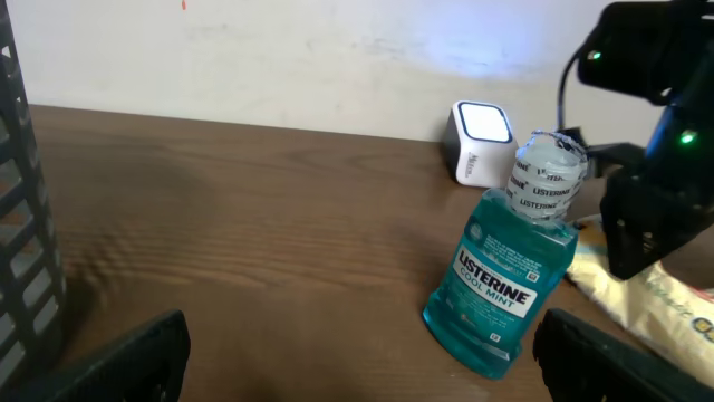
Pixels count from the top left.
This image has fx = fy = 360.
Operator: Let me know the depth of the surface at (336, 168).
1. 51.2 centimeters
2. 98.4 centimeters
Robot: 1
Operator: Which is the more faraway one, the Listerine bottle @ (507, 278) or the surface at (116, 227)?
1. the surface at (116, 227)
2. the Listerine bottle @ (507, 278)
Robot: 1
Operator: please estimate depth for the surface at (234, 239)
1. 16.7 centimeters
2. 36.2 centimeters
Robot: 2
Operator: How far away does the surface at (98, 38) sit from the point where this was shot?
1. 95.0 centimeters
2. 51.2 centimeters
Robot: 2
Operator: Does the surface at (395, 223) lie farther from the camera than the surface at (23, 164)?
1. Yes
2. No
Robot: 1
